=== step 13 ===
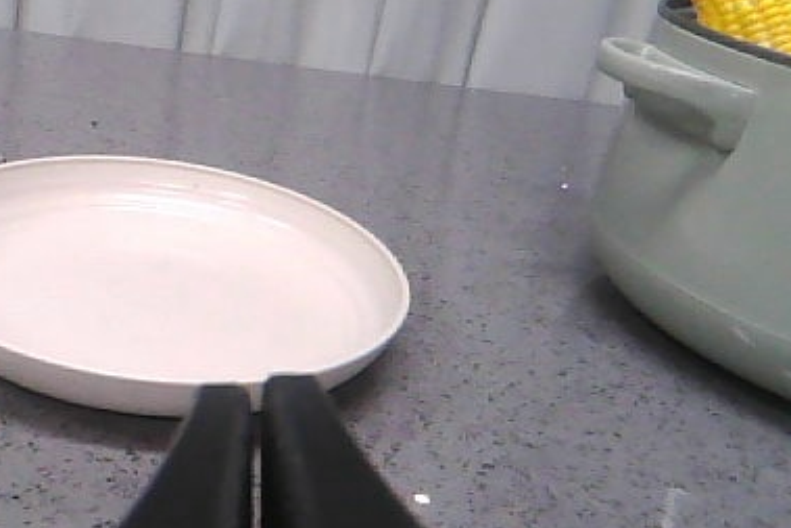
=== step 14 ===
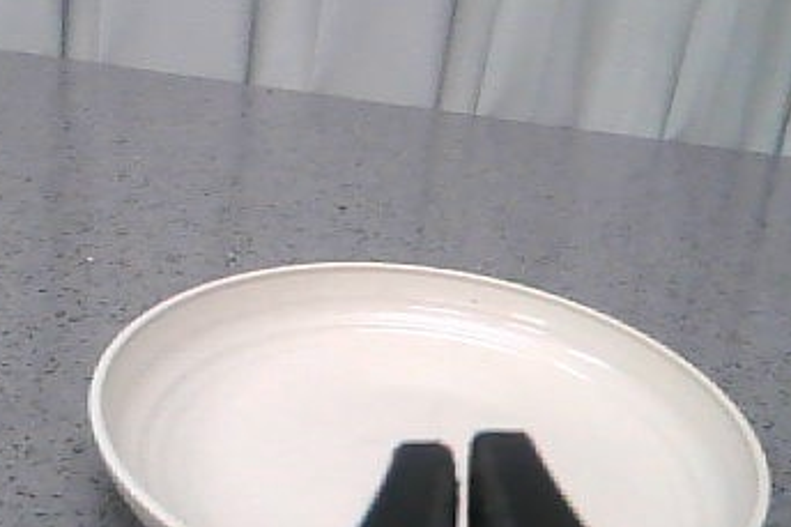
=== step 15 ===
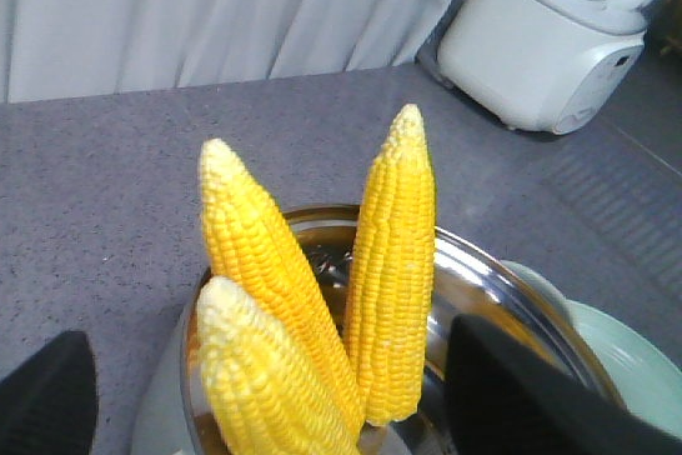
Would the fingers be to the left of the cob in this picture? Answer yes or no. yes
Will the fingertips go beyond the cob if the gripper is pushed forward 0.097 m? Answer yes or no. no
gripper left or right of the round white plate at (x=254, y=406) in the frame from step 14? right
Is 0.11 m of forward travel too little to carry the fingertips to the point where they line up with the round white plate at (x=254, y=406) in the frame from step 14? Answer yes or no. yes
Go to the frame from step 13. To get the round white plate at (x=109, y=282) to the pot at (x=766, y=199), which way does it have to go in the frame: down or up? up
